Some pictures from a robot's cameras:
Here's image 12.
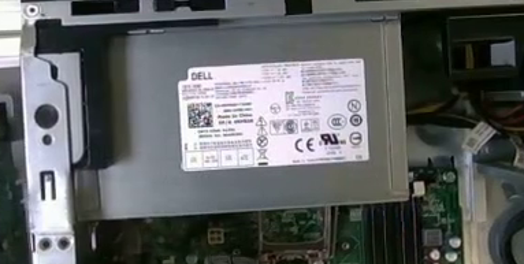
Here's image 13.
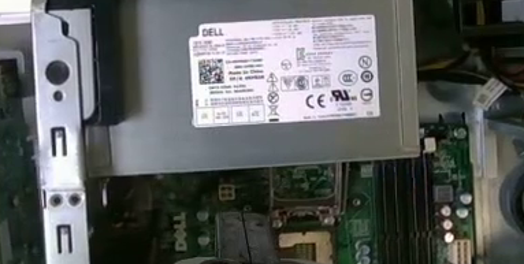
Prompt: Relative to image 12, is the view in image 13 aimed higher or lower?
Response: Lower

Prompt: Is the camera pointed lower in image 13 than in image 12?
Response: Yes

